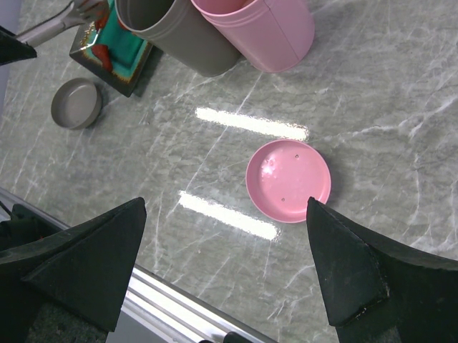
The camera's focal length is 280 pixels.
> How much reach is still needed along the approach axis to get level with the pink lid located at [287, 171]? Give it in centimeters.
16.4 centimeters along the approach axis.
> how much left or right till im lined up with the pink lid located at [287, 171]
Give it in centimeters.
7.6 centimeters to the right, more or less.
